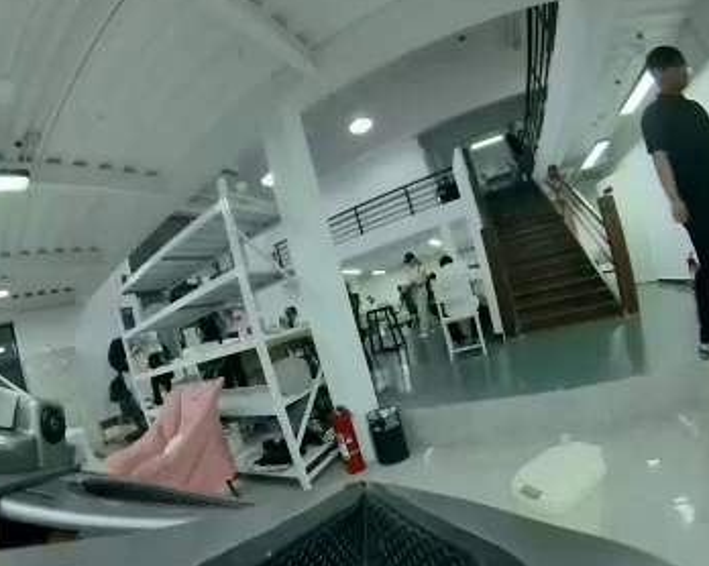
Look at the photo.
the bin at [561, 477] depth (from camera) - 0.6 m
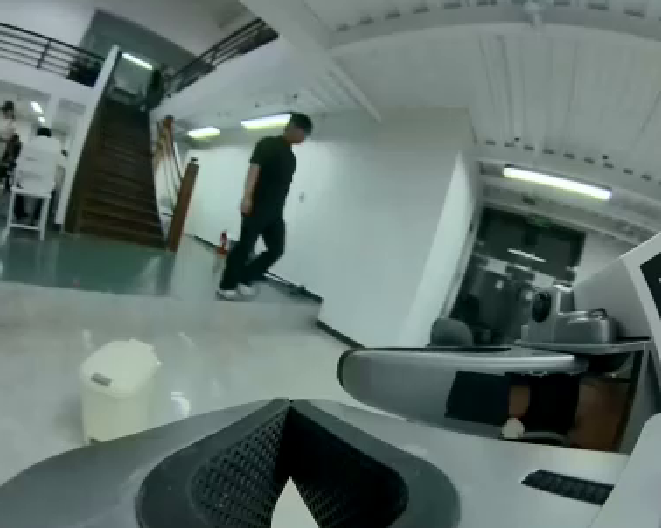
the bin at [123, 387] depth (from camera) - 0.6 m
